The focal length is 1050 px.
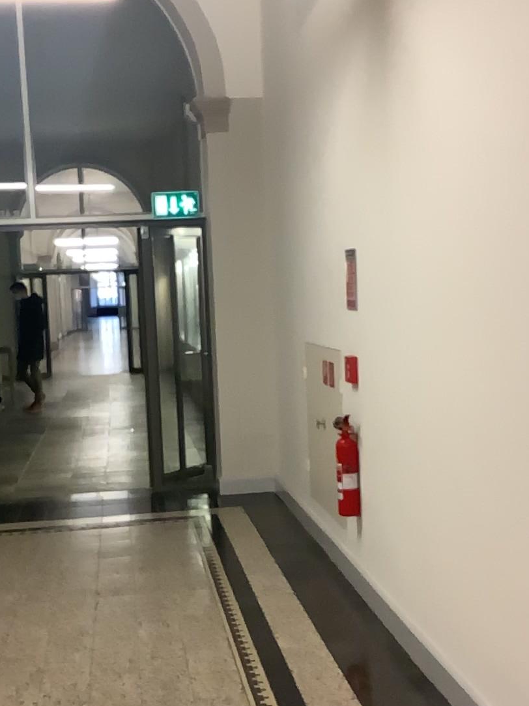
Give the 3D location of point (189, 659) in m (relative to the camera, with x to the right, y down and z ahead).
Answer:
(-0.31, 1.28, 4.37)

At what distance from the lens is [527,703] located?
3.17m

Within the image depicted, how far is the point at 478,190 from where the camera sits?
339 cm

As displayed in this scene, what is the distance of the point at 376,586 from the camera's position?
16.3 feet

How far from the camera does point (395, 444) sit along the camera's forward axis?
4538mm

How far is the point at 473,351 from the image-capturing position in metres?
3.54

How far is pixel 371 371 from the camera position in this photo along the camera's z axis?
15.9 ft

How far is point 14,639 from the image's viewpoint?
465 centimetres

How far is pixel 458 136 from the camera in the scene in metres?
3.53

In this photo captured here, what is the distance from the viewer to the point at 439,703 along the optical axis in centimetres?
386

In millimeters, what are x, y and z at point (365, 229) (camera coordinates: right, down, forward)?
(460, -560, 4765)
